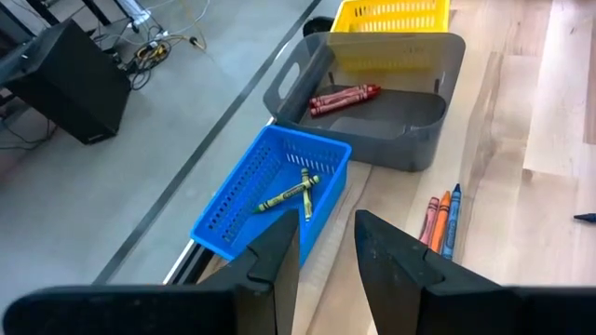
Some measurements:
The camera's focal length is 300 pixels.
<question>Does aligning the hand with the blue bin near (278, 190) involve moving right?</question>
<answer>no</answer>
<question>How far forward until the jaws are level with the blue bin (centimetres)?</question>
<answer>roughly 23.7 centimeters</answer>
